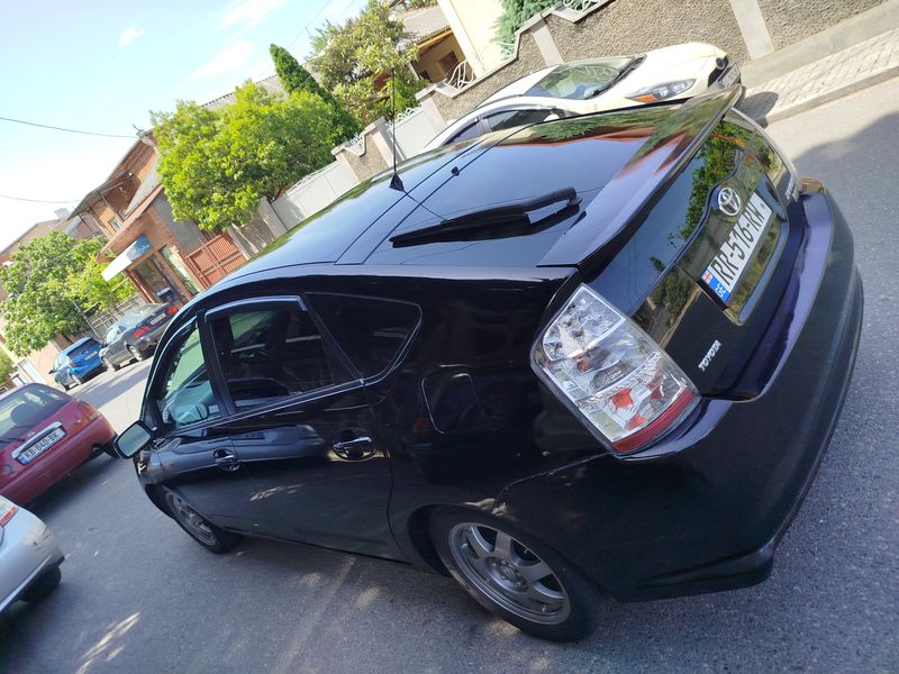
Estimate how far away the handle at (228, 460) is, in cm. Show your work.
Edges: (215, 461), (240, 461)
Physical size ~ 10.8 cm
Size in the image = 240 - 215 = 25 px
Focal length ~ 620 px
Depth = focal length * physical size / size in the image = 620 * 10.8 / 25 = 267.8 cm
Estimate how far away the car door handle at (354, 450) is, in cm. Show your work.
Edges: (335, 454), (375, 444)
Physical size ~ 12.3 cm
Size in the image = sqrt((375 - 335)**2 + (454 - 444)**2) = 41 px
Depth = focal length * physical size / size in the image = 620 * 12.3 / 41 = 186.0 cm
